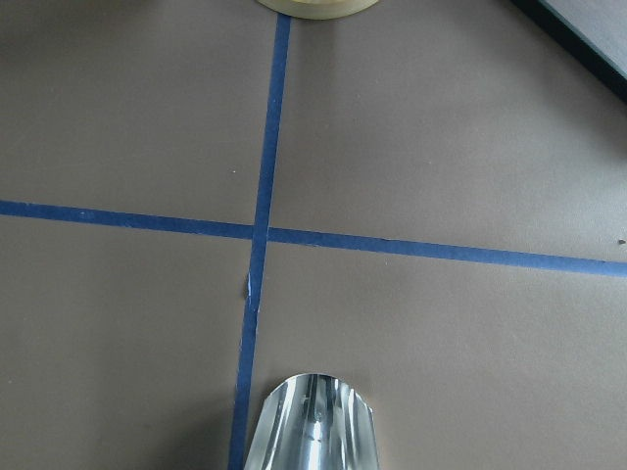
[request] So how far away from us is the surface at x=282, y=444 in this picture?
A: 51.7cm B: 29.5cm C: 90.7cm
[reply] B
[request] Give me the range from the camera to the surface at x=526, y=238.
A: 16.5cm B: 32.4cm C: 23.1cm
[reply] B
[request] Where along the depth axis is the surface at x=572, y=396, counting from the camera?
A: 16.1cm B: 125.9cm C: 31.9cm D: 63.4cm
[reply] C
[request] what is distance of the surface at x=573, y=370 to the camera
A: 20.0cm B: 32.0cm C: 12.5cm
[reply] B
[request] For this image, determine the depth of the surface at x=493, y=338.
A: 111.7cm B: 59.8cm C: 32.0cm
[reply] C
